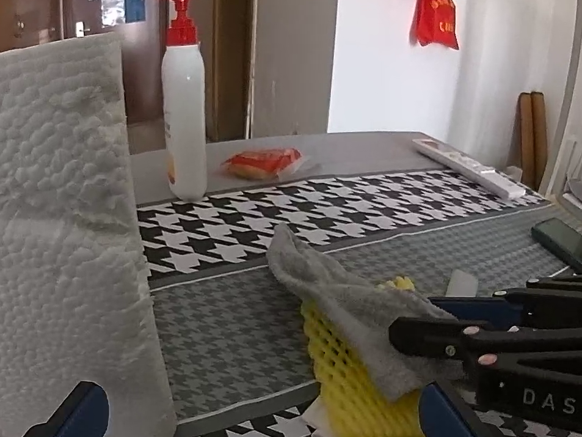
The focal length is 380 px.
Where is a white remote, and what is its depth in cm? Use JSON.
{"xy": [468, 167], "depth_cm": 44.1}
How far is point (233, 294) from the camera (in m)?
0.246
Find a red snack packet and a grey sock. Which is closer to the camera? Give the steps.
Red snack packet: pixel (263, 164), depth ≈ 38.5 cm
Grey sock: pixel (345, 307), depth ≈ 19.4 cm
Depths: 19.4 < 38.5
Closer to the camera: grey sock
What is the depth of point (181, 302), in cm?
23.7
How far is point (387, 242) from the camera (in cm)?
30.4
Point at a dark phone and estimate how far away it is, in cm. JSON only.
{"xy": [571, 243], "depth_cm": 30.2}
